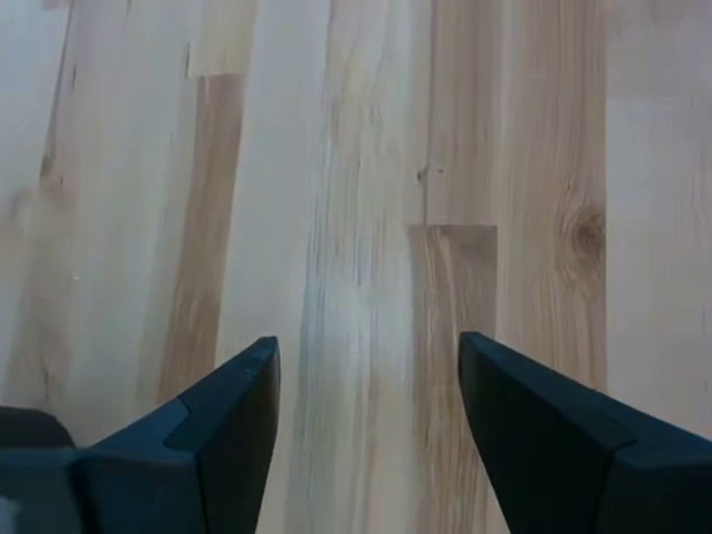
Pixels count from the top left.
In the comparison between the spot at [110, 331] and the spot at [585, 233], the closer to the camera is the spot at [585, 233].
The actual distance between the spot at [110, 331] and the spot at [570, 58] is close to 26 cm.
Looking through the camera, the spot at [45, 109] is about 28 cm away.
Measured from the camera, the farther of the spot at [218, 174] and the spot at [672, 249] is the spot at [218, 174].
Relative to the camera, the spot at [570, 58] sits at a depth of 23 cm.
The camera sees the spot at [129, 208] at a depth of 26 cm.
